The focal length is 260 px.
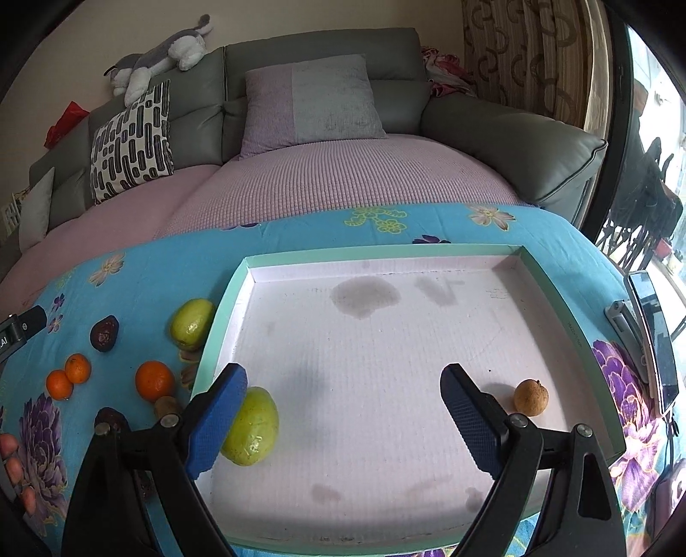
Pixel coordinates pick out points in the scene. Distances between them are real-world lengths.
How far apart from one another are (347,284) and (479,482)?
0.648 feet

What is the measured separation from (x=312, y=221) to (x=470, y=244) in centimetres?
19.8

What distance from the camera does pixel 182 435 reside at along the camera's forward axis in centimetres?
6.0

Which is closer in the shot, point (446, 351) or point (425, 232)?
point (446, 351)

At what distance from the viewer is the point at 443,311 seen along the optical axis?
0.21 metres

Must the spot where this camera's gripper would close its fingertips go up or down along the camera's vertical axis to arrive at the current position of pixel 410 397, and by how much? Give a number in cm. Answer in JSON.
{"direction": "down", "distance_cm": 3.3}

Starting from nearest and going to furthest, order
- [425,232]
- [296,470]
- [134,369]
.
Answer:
[296,470]
[134,369]
[425,232]

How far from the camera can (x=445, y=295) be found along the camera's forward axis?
0.744 ft

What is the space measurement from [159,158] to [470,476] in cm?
100.0

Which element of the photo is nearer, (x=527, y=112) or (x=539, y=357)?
(x=539, y=357)

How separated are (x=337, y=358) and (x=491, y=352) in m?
0.12

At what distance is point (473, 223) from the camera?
31.0 cm

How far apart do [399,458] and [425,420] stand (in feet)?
0.10

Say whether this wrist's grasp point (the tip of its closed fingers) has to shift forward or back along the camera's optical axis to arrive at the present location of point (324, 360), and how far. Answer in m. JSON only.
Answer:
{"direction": "forward", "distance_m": 0.060}

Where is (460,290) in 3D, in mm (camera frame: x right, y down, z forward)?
(112, -4, 230)

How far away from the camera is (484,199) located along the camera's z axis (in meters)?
0.40

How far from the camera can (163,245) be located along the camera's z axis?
327 mm

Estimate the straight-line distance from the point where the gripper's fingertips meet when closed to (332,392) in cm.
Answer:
5.2

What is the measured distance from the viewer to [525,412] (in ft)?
0.42

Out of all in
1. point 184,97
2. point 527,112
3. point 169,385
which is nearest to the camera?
point 169,385

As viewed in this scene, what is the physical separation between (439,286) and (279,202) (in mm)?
284

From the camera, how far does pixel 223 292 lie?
254 mm

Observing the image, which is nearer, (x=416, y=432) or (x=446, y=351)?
(x=416, y=432)

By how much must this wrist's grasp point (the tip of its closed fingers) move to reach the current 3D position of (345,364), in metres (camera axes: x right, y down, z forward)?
(0.002, 0.014, 0.056)

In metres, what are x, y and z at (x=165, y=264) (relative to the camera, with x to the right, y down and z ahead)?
(-0.237, -0.041, 0.294)

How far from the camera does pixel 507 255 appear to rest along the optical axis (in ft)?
0.78

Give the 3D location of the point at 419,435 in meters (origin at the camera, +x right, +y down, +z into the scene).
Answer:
(0.049, 0.089, 0.144)
